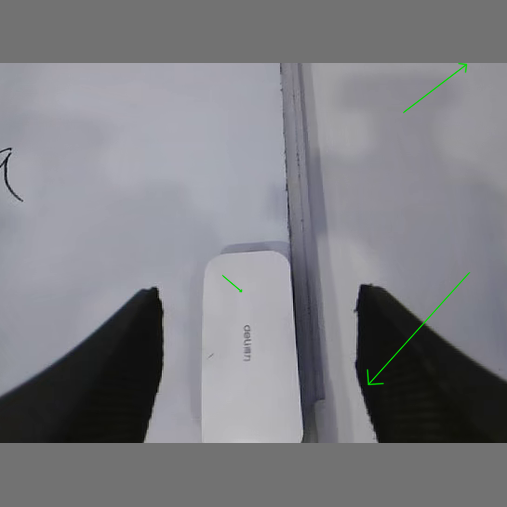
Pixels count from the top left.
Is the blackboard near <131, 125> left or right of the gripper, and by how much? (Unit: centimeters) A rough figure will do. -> left: 11
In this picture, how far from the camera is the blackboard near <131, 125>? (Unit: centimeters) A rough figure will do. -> 43
